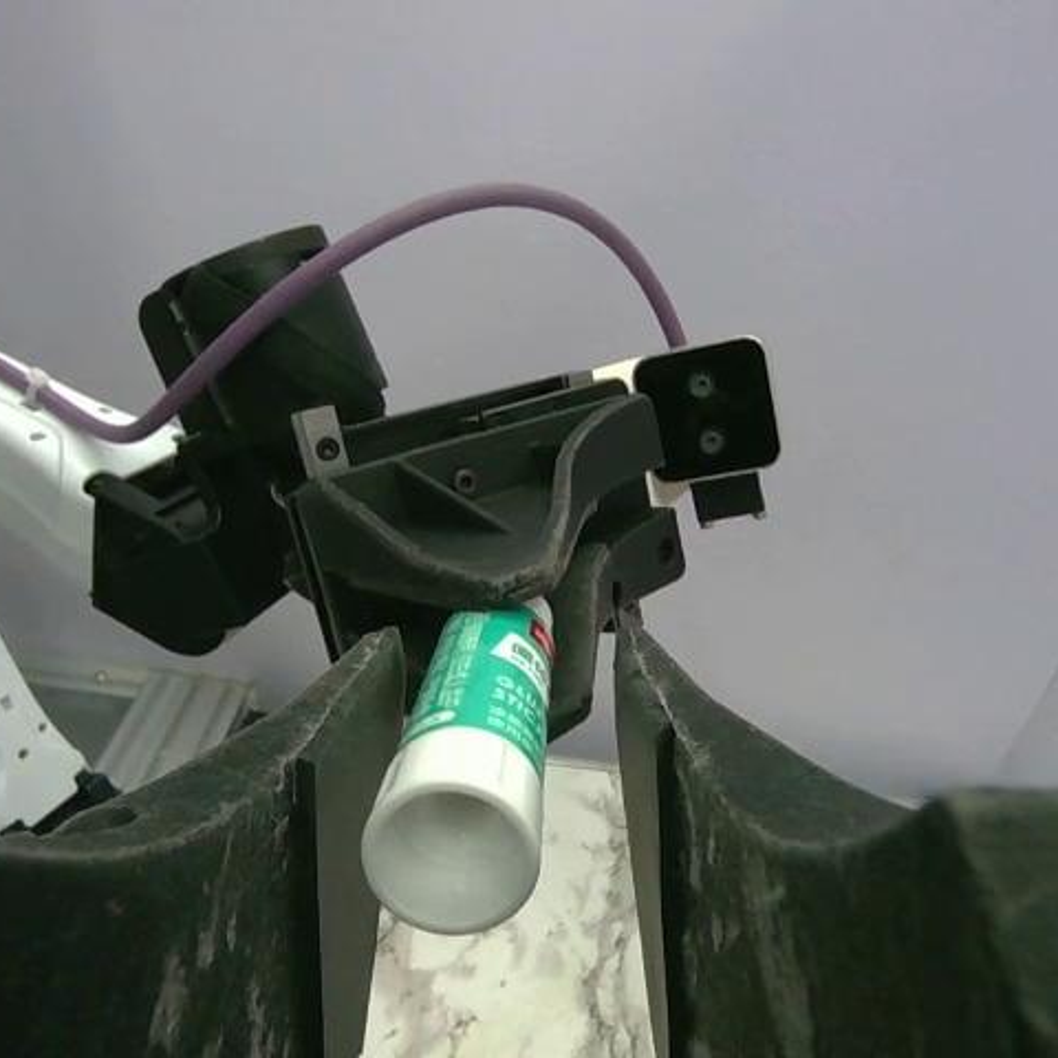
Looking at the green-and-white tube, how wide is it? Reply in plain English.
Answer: My estimate is 1.7 centimeters.
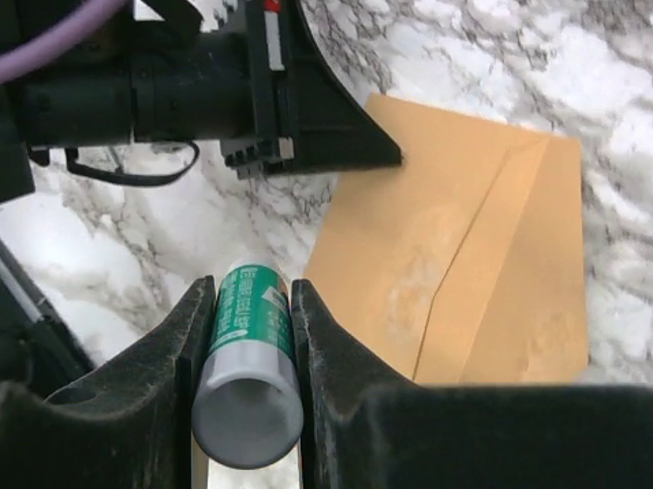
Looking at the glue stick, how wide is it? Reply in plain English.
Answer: My estimate is 1.8 centimeters.
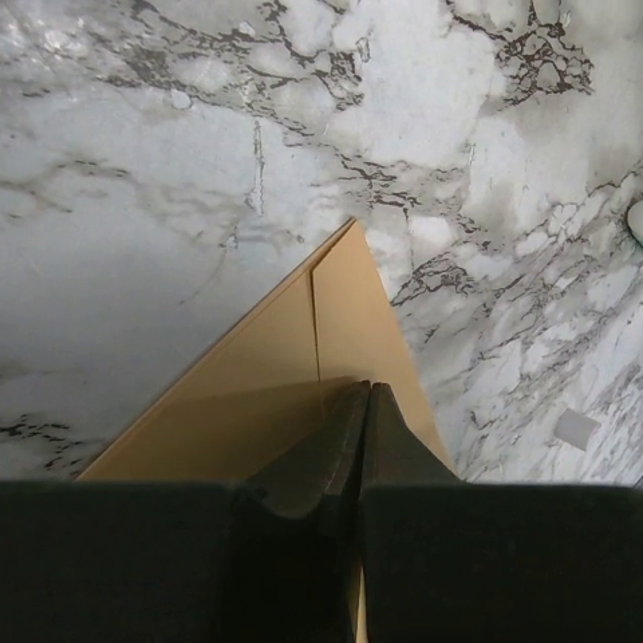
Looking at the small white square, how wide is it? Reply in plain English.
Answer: My estimate is 2.0 centimeters.
